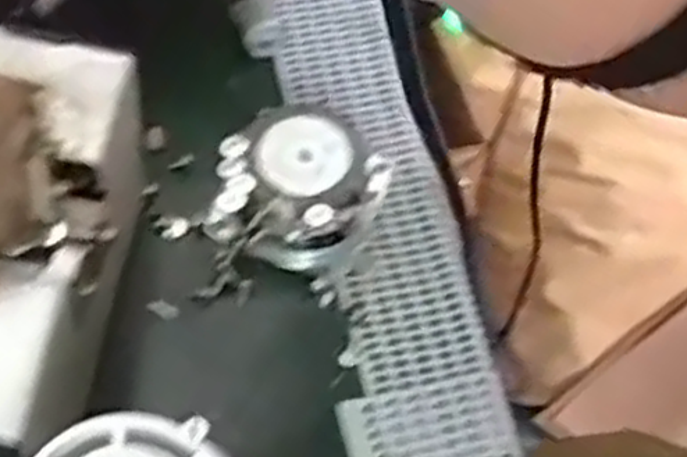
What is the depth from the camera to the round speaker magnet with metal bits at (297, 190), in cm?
35.4
